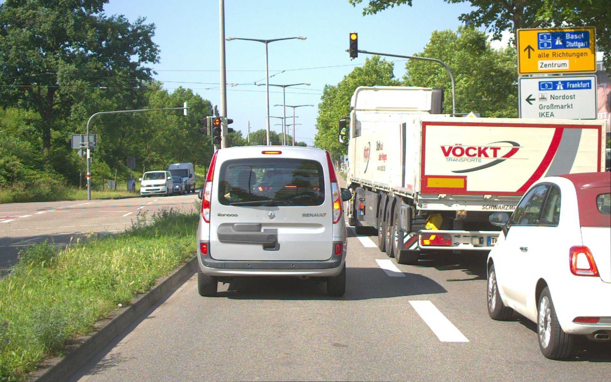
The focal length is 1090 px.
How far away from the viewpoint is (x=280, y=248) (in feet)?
40.2

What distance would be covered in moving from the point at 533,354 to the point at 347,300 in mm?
3723

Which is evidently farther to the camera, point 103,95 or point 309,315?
point 103,95

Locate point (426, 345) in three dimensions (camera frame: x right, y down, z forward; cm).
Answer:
(106, 136, 943)

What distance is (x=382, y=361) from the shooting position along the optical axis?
28.7 feet

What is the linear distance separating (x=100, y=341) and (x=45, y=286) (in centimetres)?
324

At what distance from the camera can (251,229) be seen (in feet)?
40.3

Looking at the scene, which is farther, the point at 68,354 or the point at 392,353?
the point at 392,353

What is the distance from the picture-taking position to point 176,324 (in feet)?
34.8

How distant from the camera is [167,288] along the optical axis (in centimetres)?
1265

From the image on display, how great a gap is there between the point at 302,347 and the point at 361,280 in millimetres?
5817

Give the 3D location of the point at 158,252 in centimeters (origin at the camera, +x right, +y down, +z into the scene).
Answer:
(-202, 90, 1511)

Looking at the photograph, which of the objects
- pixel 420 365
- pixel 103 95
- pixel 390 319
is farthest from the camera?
pixel 103 95

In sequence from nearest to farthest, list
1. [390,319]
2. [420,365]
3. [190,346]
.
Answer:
[420,365]
[190,346]
[390,319]

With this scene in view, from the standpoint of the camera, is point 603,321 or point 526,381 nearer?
point 526,381

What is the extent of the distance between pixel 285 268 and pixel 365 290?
2068 millimetres

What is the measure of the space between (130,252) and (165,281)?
2698mm

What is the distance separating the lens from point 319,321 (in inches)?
426

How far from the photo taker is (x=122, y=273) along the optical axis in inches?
463

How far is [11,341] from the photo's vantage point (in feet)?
25.1

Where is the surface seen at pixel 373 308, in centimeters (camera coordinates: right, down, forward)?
(77, 132, 1196)

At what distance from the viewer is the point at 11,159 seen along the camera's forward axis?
62.6 meters

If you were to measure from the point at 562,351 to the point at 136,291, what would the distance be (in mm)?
4735
